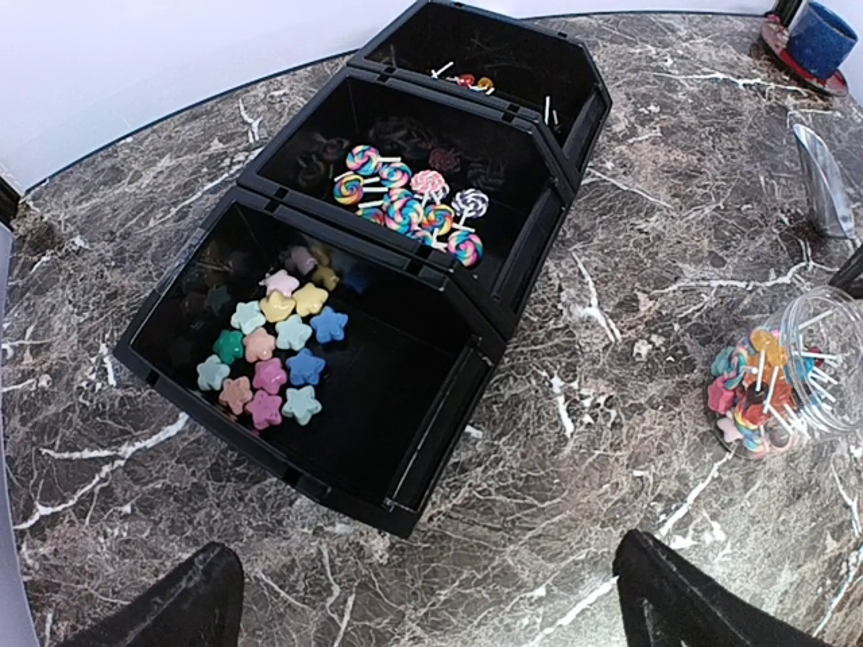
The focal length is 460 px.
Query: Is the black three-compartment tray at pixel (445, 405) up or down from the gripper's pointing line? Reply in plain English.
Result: Go down.
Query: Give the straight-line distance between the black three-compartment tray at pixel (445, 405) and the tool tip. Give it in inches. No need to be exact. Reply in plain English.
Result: 6 inches away.
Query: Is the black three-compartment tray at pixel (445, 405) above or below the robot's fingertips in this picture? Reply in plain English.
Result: The black three-compartment tray at pixel (445, 405) appears above the robot's fingertips in the picture.
